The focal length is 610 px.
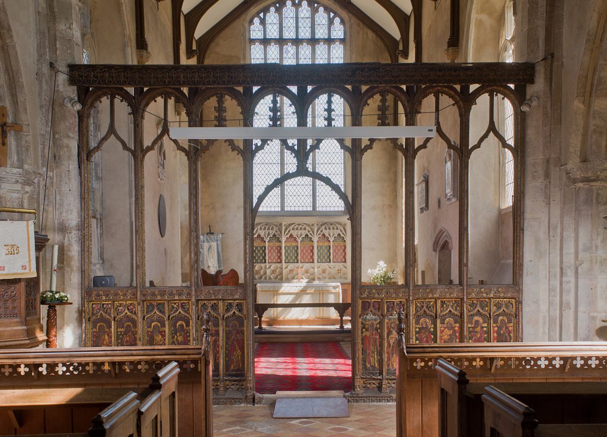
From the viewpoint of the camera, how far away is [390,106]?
1478 centimetres

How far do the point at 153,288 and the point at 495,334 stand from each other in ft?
13.1

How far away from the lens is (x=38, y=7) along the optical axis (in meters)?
6.61

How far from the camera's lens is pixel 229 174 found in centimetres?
1564

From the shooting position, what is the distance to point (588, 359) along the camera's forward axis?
4.61 m

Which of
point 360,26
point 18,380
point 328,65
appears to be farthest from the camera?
point 360,26

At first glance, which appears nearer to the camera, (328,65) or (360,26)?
(328,65)

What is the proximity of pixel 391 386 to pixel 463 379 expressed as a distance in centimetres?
365

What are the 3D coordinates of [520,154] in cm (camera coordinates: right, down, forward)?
(251, -74, 706)

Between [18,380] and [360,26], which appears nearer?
[18,380]

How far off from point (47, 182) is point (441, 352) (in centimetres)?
464

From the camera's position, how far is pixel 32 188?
643 cm

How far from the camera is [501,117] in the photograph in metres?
9.18

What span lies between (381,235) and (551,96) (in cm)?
897

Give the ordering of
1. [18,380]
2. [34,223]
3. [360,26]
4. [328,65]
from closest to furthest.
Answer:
[18,380] < [34,223] < [328,65] < [360,26]

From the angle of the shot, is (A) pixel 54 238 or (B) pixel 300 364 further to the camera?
(B) pixel 300 364

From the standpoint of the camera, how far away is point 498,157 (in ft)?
30.7

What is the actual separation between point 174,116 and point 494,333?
27.7ft

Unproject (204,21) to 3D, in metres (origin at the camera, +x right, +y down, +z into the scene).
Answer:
(-2.28, -4.58, 14.12)

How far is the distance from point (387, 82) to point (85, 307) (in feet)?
14.2

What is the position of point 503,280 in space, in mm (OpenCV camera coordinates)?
(2781, 869, 8484)

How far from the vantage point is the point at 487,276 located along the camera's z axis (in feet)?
29.9

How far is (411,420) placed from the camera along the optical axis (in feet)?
16.1
